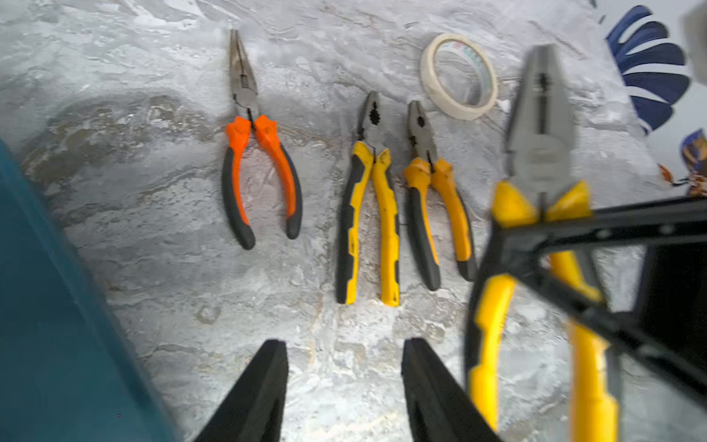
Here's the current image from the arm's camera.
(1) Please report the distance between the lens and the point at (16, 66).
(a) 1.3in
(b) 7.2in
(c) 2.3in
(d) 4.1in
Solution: b
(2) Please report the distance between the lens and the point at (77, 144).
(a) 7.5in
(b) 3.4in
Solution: a
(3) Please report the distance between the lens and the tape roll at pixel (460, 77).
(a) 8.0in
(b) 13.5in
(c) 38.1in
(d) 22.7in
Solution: b
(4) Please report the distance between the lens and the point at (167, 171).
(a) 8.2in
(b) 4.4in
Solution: a
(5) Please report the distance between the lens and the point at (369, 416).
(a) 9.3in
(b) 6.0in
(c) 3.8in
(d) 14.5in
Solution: a
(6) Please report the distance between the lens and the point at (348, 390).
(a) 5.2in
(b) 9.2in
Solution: b
